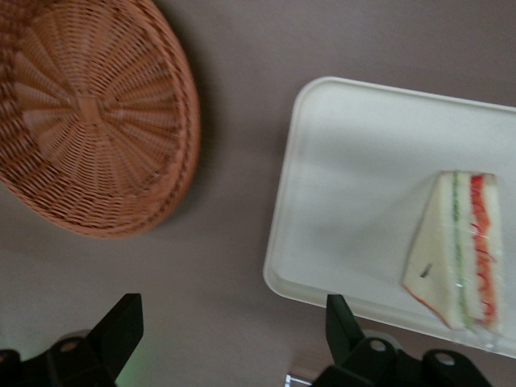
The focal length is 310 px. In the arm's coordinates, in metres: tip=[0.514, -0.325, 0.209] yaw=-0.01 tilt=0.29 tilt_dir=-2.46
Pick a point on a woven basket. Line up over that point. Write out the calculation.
Woven basket: pixel (99, 105)
Spot straight below the gripper: (288, 183)
Error right in the image: about -0.216 m
Error up in the image: about 0.085 m
Image right, in the arm's axes = (cos(yaw), sin(yaw)) = (cos(-0.01), sin(-0.01)) = (1.000, -0.010)
Image up, in the arm's axes = (-sin(yaw), cos(yaw)) = (0.010, 1.000)
Move = error right * image right + error up * image up = -0.216 * (1.000, -0.010) + 0.085 * (0.010, 1.000) = (-0.215, 0.087) m
Target = tip + move = (0.514, -0.325) + (-0.215, 0.087) = (0.299, -0.238) m
Distance to move = sqrt((-0.215)^2 + 0.087^2) = 0.232 m
Lined up before moving (within 0.02 m)? 0.232 >= 0.02, so no
